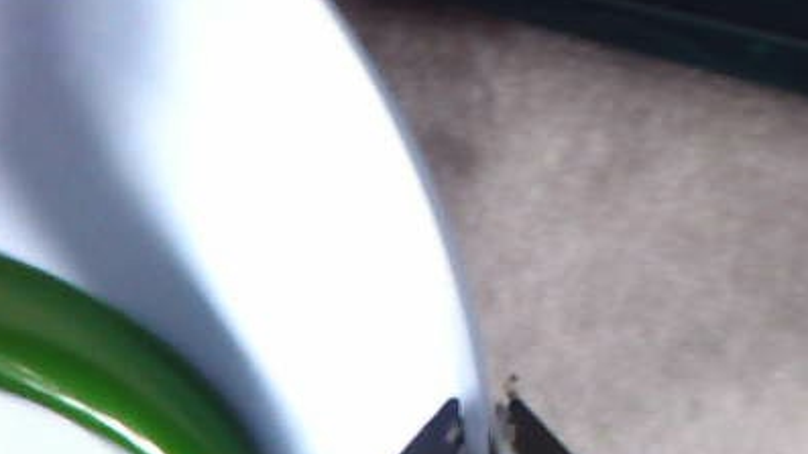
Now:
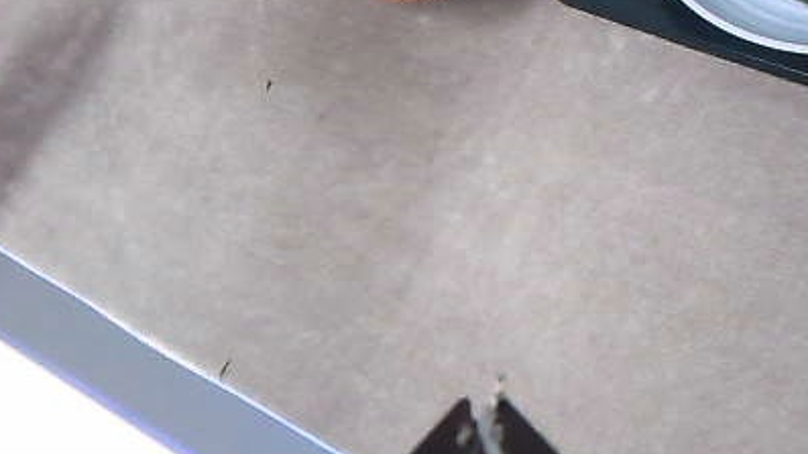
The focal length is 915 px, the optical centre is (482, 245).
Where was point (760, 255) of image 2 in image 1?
out of view
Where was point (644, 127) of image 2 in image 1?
[559, 216]
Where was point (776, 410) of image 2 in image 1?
out of view
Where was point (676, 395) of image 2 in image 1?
out of view
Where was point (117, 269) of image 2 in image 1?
out of view
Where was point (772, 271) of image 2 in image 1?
out of view
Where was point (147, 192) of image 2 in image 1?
out of view
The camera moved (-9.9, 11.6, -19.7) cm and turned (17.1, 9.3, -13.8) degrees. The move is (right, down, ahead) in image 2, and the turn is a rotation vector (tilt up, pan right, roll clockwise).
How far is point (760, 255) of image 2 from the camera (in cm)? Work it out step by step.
Same point in image 1: out of view, so can't triangulate
Estimated depth ≈ 38.7 cm
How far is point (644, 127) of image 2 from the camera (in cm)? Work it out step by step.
Same point in image 1: (559, 216)
Lens distortion: small
Without the rotation = (559, 216) rotated by (-17.1, -9.3, 13.8) degrees = (382, 495)
Parallax in y = 495 − 127 = 368 px
Pixels from centre = 495 − 245 = 250 px
Depth = (focal length × move down − pixels from centre × move ahead) / parallax = (915 × 11.6 − 250 × (-19.7)) / 368 = (10614 − (-4925)) / 368 = 15539 / 368 = 42.2 cm
